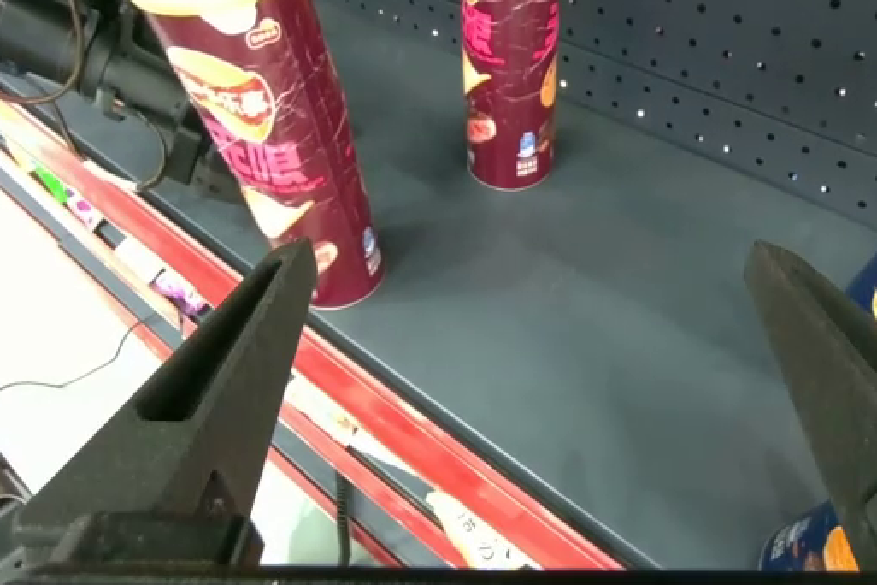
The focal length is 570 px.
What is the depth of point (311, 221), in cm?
29.0
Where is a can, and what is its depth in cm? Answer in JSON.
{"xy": [235, 21], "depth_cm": 20.1}
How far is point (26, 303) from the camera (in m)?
1.492
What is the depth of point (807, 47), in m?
0.348
